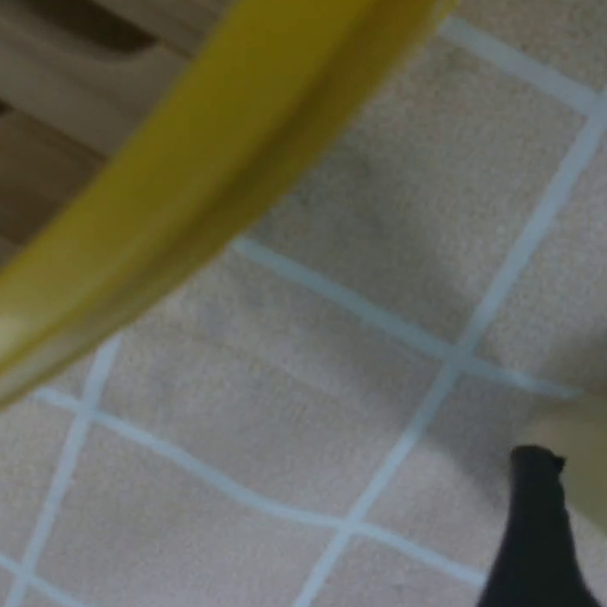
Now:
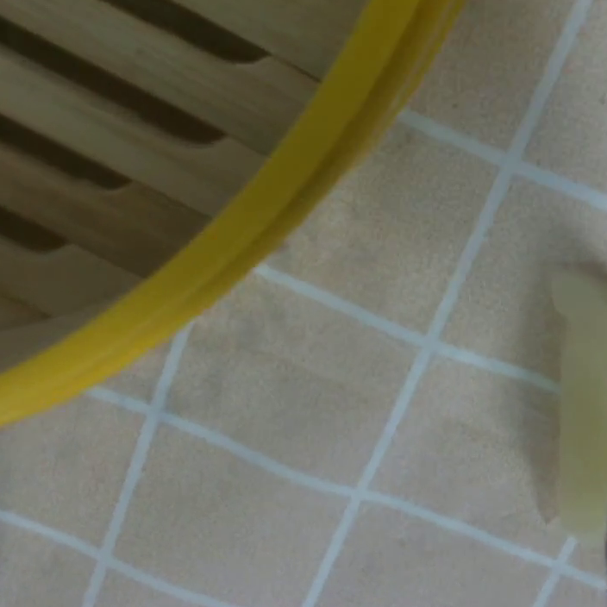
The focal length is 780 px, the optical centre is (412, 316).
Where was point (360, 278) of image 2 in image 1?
[369, 259]
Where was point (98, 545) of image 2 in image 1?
[17, 559]
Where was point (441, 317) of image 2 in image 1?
[479, 322]
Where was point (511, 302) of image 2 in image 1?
[579, 309]
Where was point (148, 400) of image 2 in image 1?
[77, 394]
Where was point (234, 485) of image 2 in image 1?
[188, 507]
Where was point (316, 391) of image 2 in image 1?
[299, 403]
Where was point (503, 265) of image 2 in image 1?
[573, 258]
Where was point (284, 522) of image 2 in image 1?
[252, 555]
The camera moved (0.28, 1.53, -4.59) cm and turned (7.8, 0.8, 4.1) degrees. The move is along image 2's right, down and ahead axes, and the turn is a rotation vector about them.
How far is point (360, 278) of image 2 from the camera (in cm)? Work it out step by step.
Match in image 1: (369, 259)
Lens distortion: small
Without the rotation = (369, 259) rotated by (-7.8, -0.8, -4.1) degrees = (358, 369)
Parallax in y = 369 − 278 = 91 px
Pixels from centre = 369 − 316 = 53 px
Depth = (focal length × move down − pixels from centre × move ahead) / parallax = (780 × 1.53 − 53 × (-4.59)) / 91 = (1193.4 − (-243.27)) / 91 = 1436.67 / 91 = 15.8 cm
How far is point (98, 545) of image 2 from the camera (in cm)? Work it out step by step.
Match in image 1: (17, 559)
Lens distortion: small
Without the rotation = (17, 559) rotated by (-7.8, -0.8, -4.1) degrees = (4, 714)
Parallax in y = 714 − 545 = 169 px
Pixels from centre = 714 − 316 = 398 px
Depth = (focal length × move down − pixels from centre × move ahead) / parallax = (780 × 1.53 − 398 × (-4.59)) / 169 = (1193.4 − (-1826.82)) / 169 = 3020.22 / 169 = 17.9 cm
